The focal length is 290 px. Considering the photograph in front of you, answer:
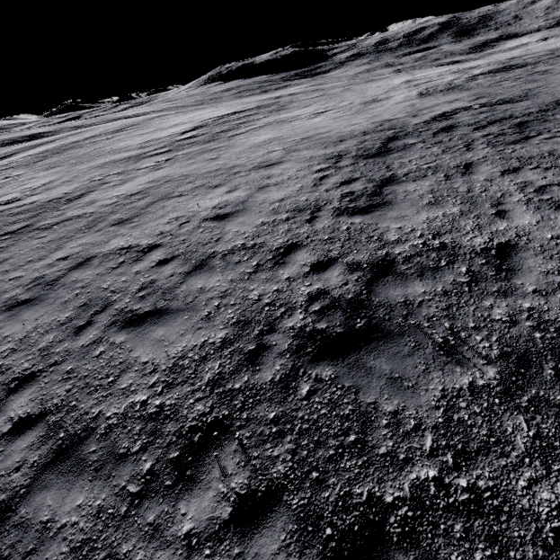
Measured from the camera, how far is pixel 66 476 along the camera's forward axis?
12.9 feet

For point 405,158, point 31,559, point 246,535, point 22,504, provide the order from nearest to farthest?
point 246,535
point 31,559
point 22,504
point 405,158

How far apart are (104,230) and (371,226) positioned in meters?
8.85

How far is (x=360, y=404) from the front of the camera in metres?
3.84

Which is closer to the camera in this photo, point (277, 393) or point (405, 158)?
point (277, 393)

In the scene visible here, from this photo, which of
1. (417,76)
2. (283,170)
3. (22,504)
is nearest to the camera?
(22,504)

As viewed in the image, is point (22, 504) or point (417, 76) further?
point (417, 76)

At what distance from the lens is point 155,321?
19.2ft

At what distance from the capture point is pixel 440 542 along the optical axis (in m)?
2.78

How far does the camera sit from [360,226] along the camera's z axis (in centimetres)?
682

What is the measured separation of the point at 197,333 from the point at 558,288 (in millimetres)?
5984

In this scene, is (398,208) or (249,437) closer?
(249,437)

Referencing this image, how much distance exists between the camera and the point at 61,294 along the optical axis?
24.3 feet

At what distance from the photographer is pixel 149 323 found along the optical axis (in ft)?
19.2

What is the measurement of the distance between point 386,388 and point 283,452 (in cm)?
160

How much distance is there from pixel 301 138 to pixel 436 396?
13.4 m

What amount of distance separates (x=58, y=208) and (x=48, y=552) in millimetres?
14268

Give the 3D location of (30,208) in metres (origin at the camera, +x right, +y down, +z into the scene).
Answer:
(-12.78, -3.62, 14.77)

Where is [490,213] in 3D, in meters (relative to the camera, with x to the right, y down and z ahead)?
(4.52, -1.42, 6.19)

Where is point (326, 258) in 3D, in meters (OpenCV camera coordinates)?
(1.00, -0.46, 6.14)

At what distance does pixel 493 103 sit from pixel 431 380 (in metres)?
14.4

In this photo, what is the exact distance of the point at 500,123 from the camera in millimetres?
10326

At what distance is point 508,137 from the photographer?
922 centimetres
